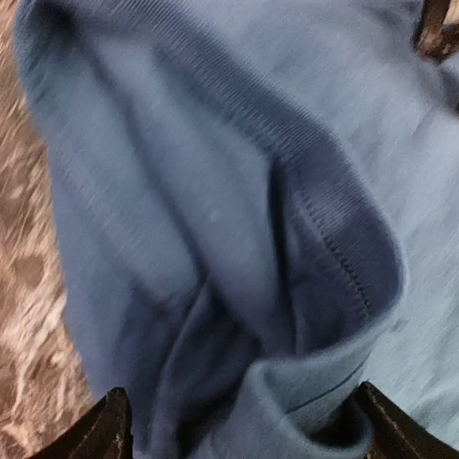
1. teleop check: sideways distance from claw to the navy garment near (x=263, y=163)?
0.3 inches to the right to line up with the navy garment near (x=263, y=163).
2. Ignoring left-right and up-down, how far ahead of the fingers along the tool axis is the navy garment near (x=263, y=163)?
I'd say 1.7 inches.
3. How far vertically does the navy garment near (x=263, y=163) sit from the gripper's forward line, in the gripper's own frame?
That's 2.5 inches up, gripper frame.
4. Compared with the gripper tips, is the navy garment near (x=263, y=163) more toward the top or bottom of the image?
The navy garment near (x=263, y=163) is nearer the top of the image than the gripper tips.
